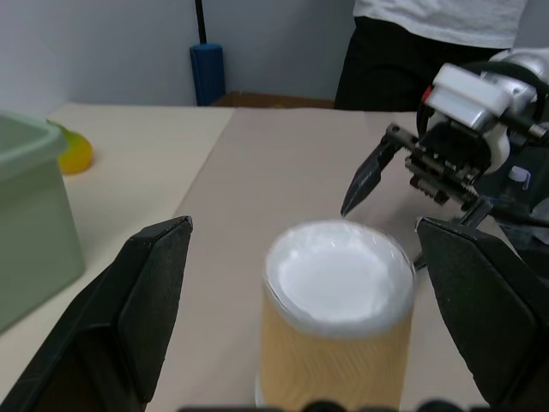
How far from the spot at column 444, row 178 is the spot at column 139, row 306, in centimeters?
around 25.3 centimeters

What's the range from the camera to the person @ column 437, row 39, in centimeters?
around 71.0 centimeters

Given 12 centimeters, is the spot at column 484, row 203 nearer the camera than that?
nope

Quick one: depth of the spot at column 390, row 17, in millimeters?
around 723 millimeters

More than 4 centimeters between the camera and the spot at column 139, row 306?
yep

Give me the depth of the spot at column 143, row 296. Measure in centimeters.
around 6.7 centimeters

